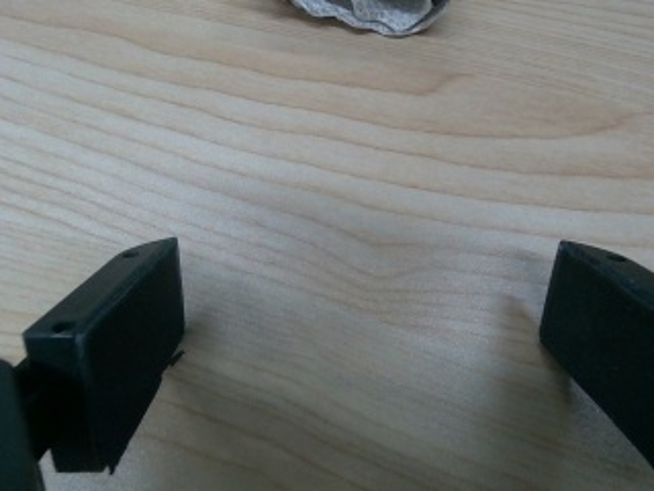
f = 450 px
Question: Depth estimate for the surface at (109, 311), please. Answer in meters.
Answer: Roughly 0.062 m.

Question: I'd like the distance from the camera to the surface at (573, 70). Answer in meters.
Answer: It's about 0.141 m away.

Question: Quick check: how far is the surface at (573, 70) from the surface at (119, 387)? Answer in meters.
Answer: It's about 0.153 m.

